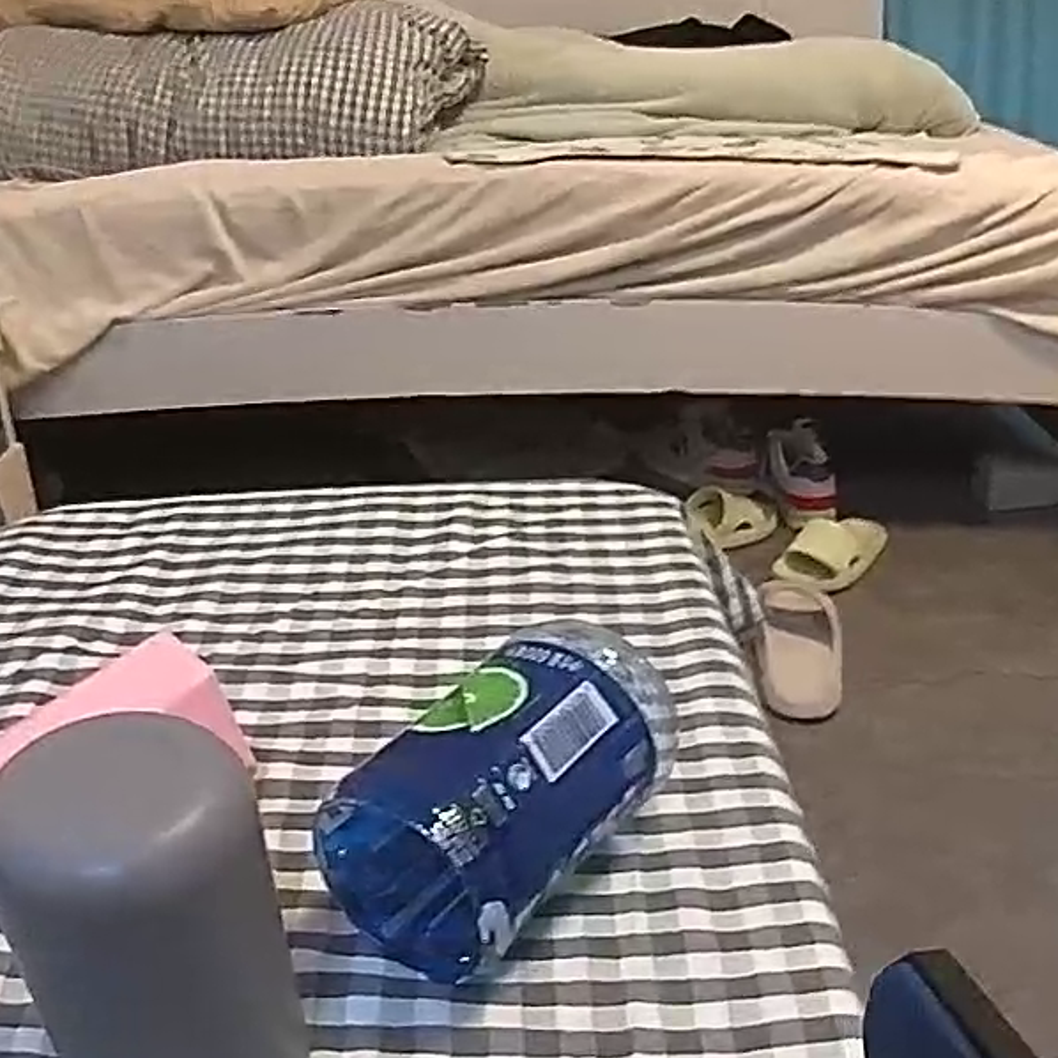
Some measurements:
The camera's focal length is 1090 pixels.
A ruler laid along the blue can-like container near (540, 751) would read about 12.1 centimeters.
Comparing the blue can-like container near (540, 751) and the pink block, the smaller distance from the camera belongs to the blue can-like container.
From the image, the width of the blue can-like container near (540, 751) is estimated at 6.3 centimeters.
